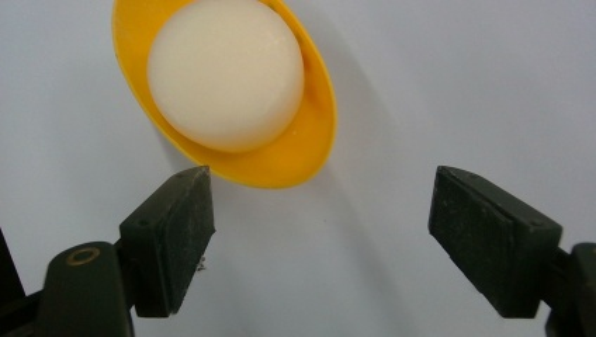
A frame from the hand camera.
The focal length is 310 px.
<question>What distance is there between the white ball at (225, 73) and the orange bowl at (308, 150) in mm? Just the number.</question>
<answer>47</answer>
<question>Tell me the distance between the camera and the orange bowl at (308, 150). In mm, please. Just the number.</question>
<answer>133</answer>
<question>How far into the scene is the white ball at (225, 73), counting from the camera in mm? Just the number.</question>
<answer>123</answer>
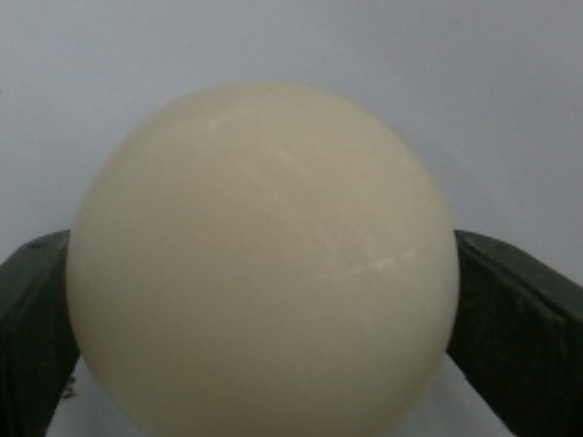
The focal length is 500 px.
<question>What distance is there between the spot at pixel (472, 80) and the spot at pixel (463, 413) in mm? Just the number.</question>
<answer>73</answer>
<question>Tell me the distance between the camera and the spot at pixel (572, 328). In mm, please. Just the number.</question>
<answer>70</answer>
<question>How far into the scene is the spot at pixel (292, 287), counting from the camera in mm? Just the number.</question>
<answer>70</answer>
